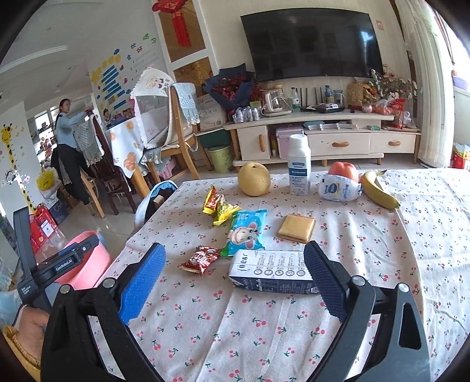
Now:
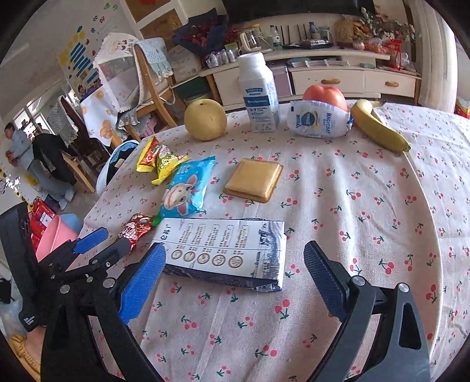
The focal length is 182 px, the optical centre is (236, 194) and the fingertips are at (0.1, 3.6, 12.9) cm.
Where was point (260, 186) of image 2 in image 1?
[302, 233]
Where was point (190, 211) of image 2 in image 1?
[256, 246]
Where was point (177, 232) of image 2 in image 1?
[254, 258]
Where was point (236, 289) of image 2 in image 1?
[294, 295]
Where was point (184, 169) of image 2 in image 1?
[243, 216]
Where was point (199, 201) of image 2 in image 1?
[261, 240]
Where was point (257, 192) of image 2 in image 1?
[301, 237]
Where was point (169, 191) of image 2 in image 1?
[233, 231]
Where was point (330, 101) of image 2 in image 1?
[348, 175]
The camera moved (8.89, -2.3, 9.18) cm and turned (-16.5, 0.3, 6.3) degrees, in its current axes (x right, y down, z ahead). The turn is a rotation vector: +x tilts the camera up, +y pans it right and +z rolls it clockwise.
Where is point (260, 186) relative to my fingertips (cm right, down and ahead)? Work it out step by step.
Same point in image 1: (302, 233)
Lens distortion: too large to triangulate
Estimated depth ~ 20.8 cm
Right of the camera = (x - centre x) * depth / focal length = (260 - 236) * 20.8 / 182 = 2.7 cm
Down from the camera = (y - centre y) * depth / focal length = (186 - 194) * 20.8 / 182 = -0.9 cm
Offset = (right, down, depth) - fingertips = (2.7, -0.9, 20.8) - (0.1, 3.6, 12.9) = (2.6, -4.5, 7.9) cm
Would closing now pinch that exact spot? no
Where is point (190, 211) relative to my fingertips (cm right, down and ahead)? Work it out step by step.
Same point in image 1: (256, 246)
Lens distortion: small
Without the rotation = (256, 246) rotated by (16.5, -0.3, -6.3) degrees = (257, 190)
Disparity in x = 257 - 190 = 67 px
Pixels from centre = 257 - 236 = 21 px
Depth = (focal length * move right - pixels from centre * move ahead) / disparity = (182 * 8.89 - 21 * 9.18) / 67 = (1617.98 - 192.78) / 67 = 1425.2 / 67 = 21.3 cm
Right of the camera = (x - centre x) * depth / focal length = (190 - 236) * 21.3 / 182 = -5.4 cm
Down from the camera = (y - centre y) * depth / focal length = (211 - 194) * 21.3 / 182 = 2.0 cm
Offset = (right, down, depth) - fingertips = (-5.4, 2.0, 21.3) - (0.1, 3.6, 12.9) = (-5.5, -1.6, 8.4) cm
Would closing now pinch that exact spot? no
